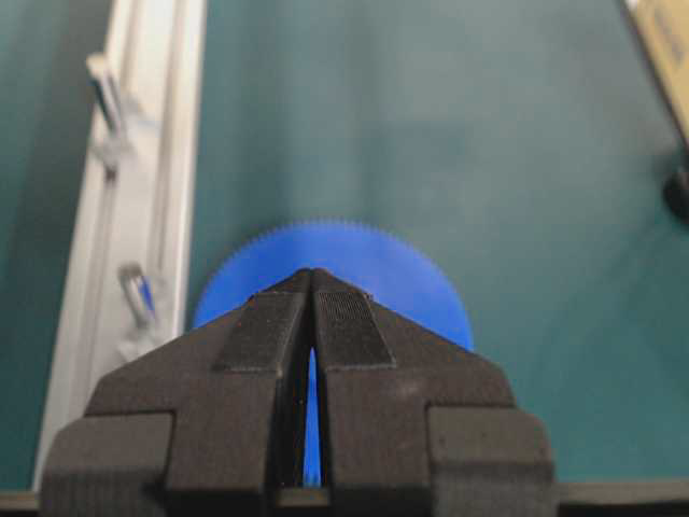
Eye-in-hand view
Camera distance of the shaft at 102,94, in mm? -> 393 mm.
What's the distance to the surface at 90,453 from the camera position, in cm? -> 8.3 cm.
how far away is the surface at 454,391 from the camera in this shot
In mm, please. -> 90 mm.
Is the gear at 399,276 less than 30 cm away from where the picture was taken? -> No.
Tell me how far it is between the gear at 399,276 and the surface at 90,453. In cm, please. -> 33.1 cm.
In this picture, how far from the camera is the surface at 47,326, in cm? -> 37.2 cm.
